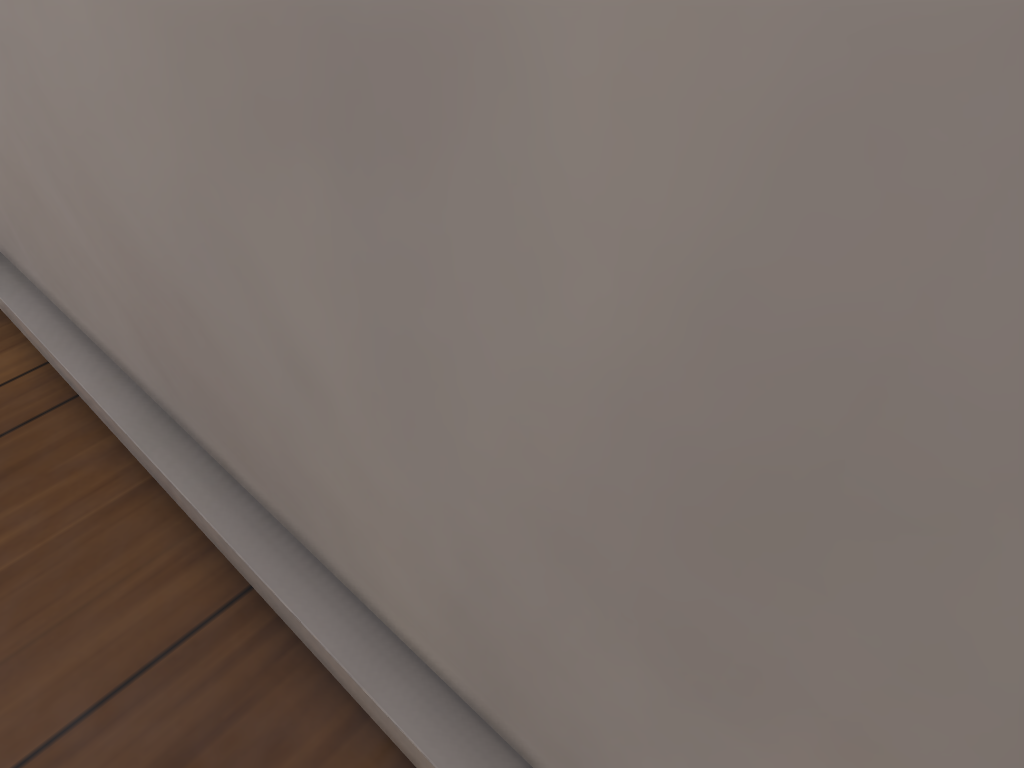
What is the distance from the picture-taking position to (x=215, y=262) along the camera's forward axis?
40.4cm

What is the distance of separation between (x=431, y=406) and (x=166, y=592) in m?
0.595

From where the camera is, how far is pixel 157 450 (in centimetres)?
78.9

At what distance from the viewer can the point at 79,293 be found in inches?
32.08

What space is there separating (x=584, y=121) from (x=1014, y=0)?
85 millimetres

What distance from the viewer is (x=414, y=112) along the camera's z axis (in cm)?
20.3

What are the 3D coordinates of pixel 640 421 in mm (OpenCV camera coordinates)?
(39, 11, 206)

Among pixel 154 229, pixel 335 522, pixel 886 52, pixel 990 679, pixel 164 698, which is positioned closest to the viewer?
pixel 886 52

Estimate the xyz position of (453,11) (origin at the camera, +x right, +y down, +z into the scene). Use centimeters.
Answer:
(-1.5, -9.4, 17.1)

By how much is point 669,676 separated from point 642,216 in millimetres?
203

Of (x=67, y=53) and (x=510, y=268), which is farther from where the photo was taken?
(x=67, y=53)

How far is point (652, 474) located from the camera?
21.6 cm

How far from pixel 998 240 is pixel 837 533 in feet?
0.286

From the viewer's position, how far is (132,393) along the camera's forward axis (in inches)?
34.16

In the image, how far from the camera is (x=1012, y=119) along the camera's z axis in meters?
0.105

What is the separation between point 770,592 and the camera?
0.207 m

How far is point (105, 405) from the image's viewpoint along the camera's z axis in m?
0.853

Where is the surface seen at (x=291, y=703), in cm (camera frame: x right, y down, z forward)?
(-20.8, 30.2, 64.3)

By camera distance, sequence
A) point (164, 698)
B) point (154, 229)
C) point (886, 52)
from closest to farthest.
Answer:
point (886, 52) → point (154, 229) → point (164, 698)

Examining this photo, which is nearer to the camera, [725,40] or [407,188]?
[725,40]

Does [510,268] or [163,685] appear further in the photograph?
[163,685]

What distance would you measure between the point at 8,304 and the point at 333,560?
2.597ft

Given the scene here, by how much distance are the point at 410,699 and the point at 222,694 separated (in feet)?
0.719
